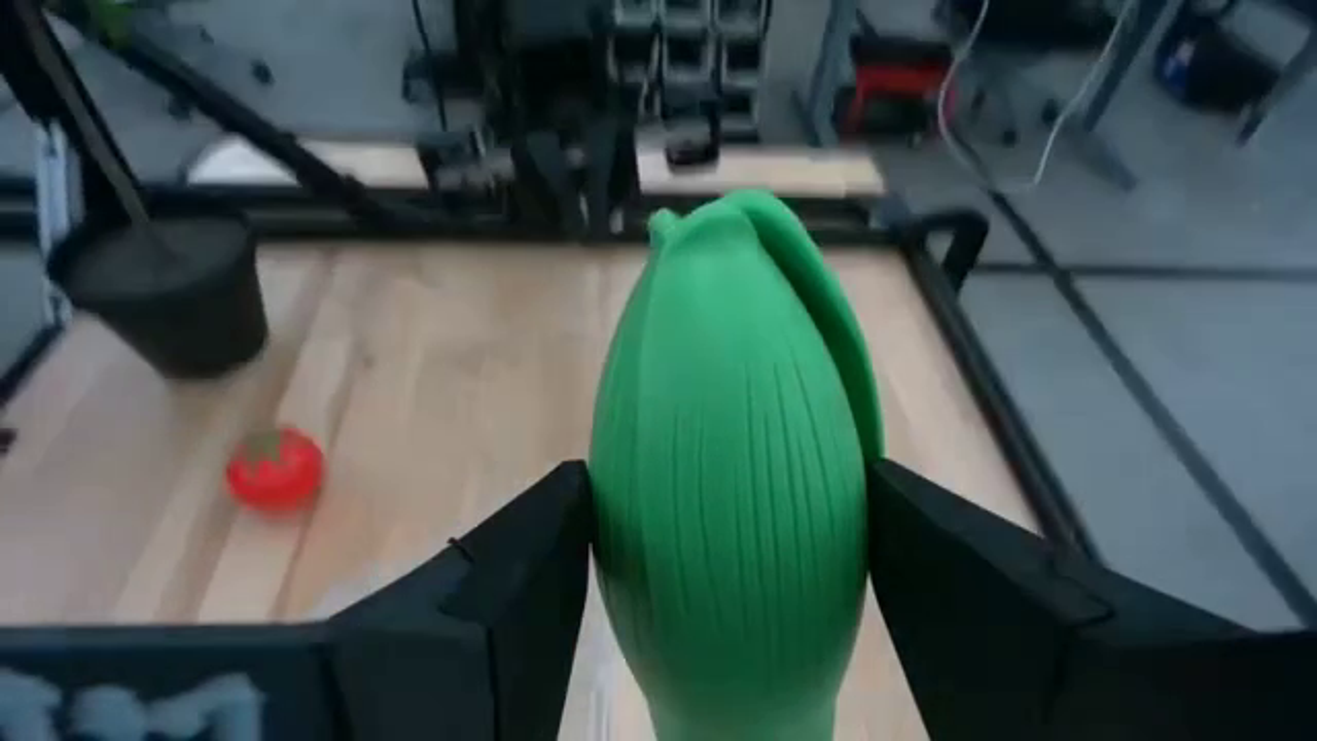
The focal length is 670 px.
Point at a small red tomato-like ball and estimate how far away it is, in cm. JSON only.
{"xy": [276, 464], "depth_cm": 39.9}
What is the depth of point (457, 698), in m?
0.053
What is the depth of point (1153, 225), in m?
2.305
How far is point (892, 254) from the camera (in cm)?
66.0
